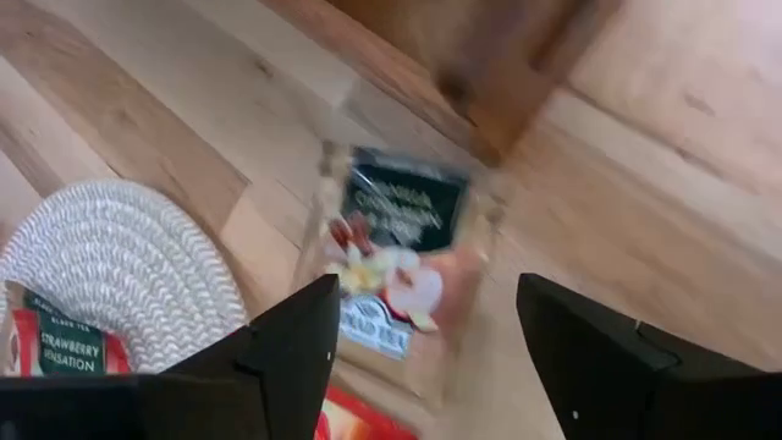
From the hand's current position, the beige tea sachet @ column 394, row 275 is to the left.
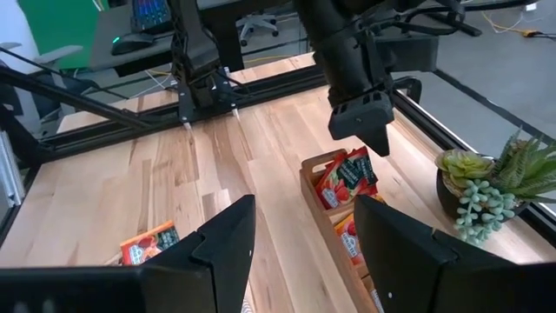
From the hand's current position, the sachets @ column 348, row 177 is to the right.
